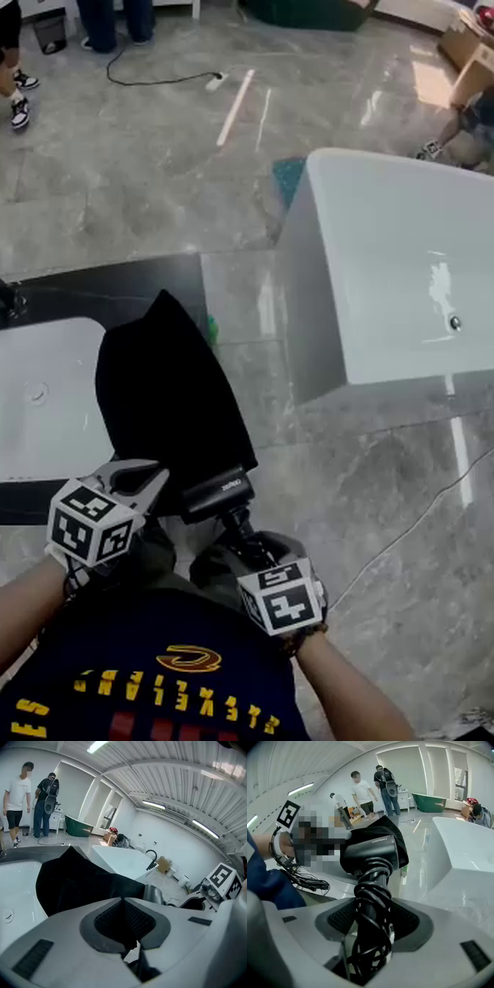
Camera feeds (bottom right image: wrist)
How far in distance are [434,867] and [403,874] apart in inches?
17.27

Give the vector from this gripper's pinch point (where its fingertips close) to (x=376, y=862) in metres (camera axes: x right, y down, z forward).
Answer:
(0.014, -0.053, 0.013)

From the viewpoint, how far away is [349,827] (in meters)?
0.561

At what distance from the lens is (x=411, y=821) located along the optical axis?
1.722 metres

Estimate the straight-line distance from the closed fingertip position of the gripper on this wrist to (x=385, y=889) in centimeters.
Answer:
2.9

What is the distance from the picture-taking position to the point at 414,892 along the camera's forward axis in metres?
0.789

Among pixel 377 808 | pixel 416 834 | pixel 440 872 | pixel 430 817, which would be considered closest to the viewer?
pixel 440 872

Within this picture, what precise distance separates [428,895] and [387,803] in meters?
2.568

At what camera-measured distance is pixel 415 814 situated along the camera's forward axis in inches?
77.72

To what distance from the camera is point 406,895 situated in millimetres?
813

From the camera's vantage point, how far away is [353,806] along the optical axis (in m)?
3.124

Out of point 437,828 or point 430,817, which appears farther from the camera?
point 430,817

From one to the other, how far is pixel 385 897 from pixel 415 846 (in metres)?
1.409

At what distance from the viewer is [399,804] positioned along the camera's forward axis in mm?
2097

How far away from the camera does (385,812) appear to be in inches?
101.51

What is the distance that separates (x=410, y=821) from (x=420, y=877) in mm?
1708

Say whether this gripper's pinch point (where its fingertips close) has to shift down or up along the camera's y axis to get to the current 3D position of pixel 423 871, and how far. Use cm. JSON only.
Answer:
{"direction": "down", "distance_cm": 5.9}

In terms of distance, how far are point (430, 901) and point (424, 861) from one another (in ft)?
2.083

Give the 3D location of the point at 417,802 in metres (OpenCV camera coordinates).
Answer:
(1.656, -2.230, 1.827)

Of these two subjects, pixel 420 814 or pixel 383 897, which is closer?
pixel 383 897

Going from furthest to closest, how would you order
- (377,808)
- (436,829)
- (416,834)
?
(377,808), (416,834), (436,829)

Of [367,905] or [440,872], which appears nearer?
[367,905]

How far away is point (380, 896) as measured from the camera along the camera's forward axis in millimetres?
98

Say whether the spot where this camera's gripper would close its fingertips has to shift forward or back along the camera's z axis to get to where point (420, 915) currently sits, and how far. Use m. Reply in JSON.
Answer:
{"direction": "back", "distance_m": 0.052}

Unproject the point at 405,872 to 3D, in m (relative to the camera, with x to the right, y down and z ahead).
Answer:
(0.509, 0.118, 0.992)

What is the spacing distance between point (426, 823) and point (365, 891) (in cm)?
233.9

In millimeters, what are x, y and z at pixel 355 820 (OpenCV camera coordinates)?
(-448, -1316, 1951)
